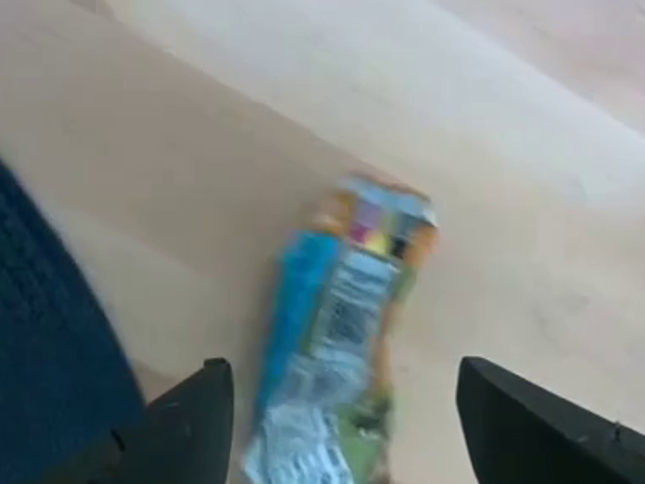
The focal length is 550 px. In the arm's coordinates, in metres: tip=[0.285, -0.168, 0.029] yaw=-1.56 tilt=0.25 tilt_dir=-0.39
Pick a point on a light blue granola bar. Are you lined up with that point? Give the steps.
Light blue granola bar: pixel (328, 390)
Spot straight below the gripper: (345, 364)
Error right in the picture ≈ -0.004 m
Error up in the picture ≈ -0.006 m
Picture right, in the arm's axes = (cos(yaw), sin(yaw)) = (cos(-1.56), sin(-1.56)) = (0.011, -1.000)
Picture up, in the arm's axes = (-sin(yaw), cos(yaw)) = (1.000, 0.011)
Move = error right × picture right + error up × picture up = -0.004 × (0.011, -1.000) + (-0.006) × (1.000, 0.011) = (-0.006, 0.004) m
Target = tip + move = (0.285, -0.168) + (-0.006, 0.004) = (0.279, -0.164) m
Distance to move = √((-0.006)² + 0.004²) = 0.007 m
Lined up (within 0.02 m)? 0.007 < 0.02, so yes
